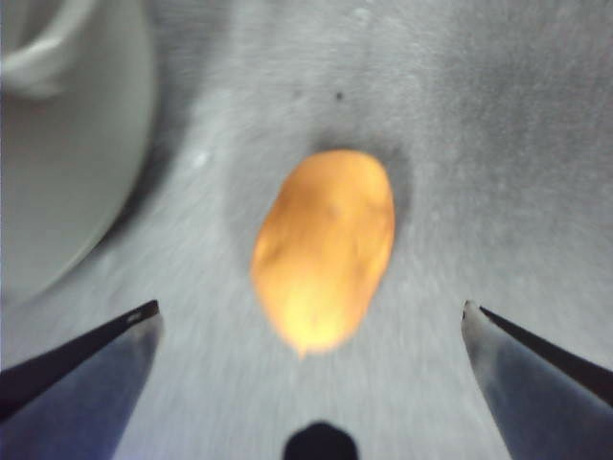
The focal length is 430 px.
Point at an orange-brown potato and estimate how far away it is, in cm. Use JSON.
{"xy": [324, 241], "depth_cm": 18.5}
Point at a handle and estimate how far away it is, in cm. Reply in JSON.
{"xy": [33, 69], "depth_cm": 14.1}
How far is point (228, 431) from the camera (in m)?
0.24
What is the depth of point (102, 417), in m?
0.10
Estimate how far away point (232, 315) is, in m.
0.25
